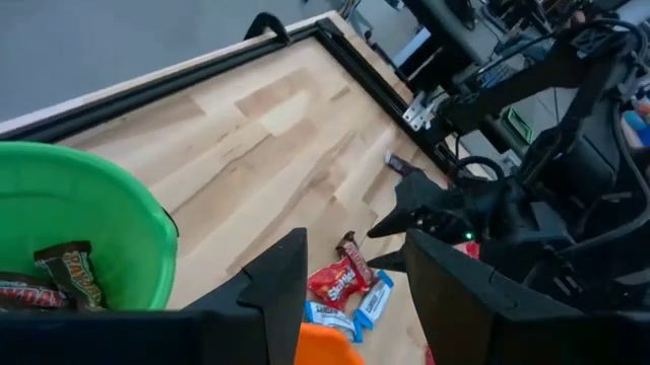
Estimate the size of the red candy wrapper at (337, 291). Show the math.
Actual size ≈ 5.9 cm
Edge pixels: (326, 267), (344, 306)
Apparent size = sqrt((344 - 326)^2 + (306 - 267)^2) = 43 px
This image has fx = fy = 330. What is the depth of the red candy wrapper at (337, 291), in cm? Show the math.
Distance = focal length * actual size / apparent size = 330 * 5.9 / 43 = 45.3 cm
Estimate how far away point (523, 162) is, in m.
0.35
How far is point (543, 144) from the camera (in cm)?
34.1
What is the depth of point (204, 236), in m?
0.40
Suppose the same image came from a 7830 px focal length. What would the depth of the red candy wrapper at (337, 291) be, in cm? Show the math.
Distance = focal length * actual size / apparent size = 7830 * 5.9 / 43 = 1074.3 cm
